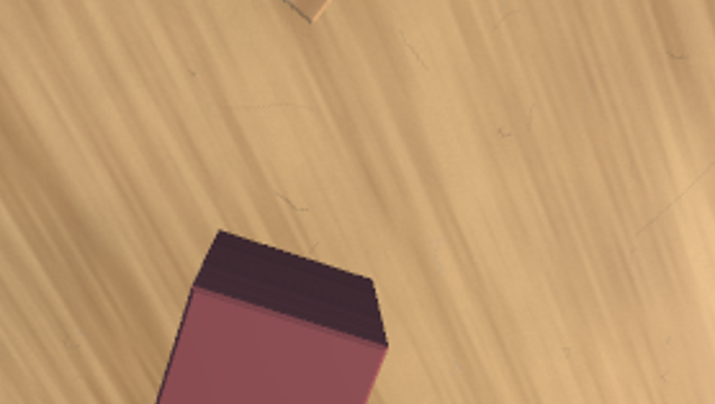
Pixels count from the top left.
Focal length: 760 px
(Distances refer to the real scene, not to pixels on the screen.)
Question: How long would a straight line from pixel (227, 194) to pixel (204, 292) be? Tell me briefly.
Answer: Roughly 4.1cm.

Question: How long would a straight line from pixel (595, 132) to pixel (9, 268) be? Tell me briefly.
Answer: Close to 13.5cm.

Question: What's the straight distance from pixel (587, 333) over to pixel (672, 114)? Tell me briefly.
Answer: I'd say 5.4cm.

